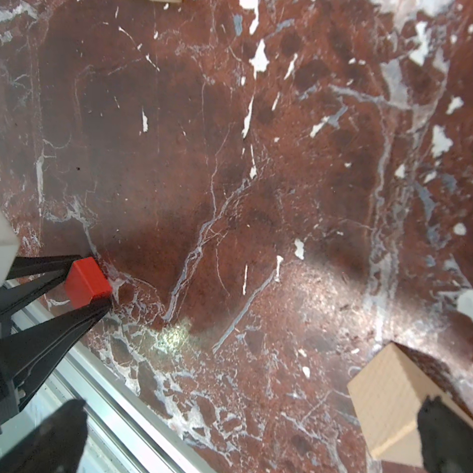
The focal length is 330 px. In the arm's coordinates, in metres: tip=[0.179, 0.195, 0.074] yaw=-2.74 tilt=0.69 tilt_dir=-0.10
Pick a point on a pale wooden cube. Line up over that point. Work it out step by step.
Pale wooden cube: at (388, 403)
Spot straight below the gripper: (333, 326)
Error right in the image: about 0.028 m
Error up in the image: about -0.016 m
Image right, in the arm's axes = (cos(yaw), sin(yaw)) = (cos(-2.74), sin(-2.74)) = (-0.920, -0.391)
Image up, in the arm's axes = (-sin(yaw), cos(yaw)) = (0.391, -0.920)
Move = error right * image right + error up * image up = 0.028 * (-0.920, -0.391) + (-0.016) * (0.391, -0.920) = (-0.032, 0.004) m
Goal = tip + move = (0.179, 0.195) + (-0.032, 0.004) = (0.147, 0.199) m
Length of the move = sqrt((-0.032)^2 + 0.004^2) = 0.032 m
Lined up before the move (within 0.02 m)? 0.032 >= 0.02, so no
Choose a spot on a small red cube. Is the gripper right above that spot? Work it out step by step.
Small red cube: at (87, 280)
Spot straight below the gripper: (333, 326)
Error right in the image: about -0.174 m
Error up in the image: about -0.008 m, after correcting for the viewing angle (in raw pixels, the point is above the landing spot)
Image right, in the arm's axes = (cos(yaw), sin(yaw)) = (cos(-2.74), sin(-2.74)) = (-0.920, -0.391)
Image up, in the arm's axes = (-sin(yaw), cos(yaw)) = (0.391, -0.920)
Move = error right * image right + error up * image up = -0.174 * (-0.920, -0.391) + (-0.008) * (0.391, -0.920) = (0.157, 0.075) m
Goal = tip + move = (0.179, 0.195) + (0.157, 0.075) = (0.336, 0.270) m
Length of the move = sqrt(0.157^2 + 0.075^2) = 0.174 m
Lined up (within 0.02 m)? 0.174 >= 0.02, so no
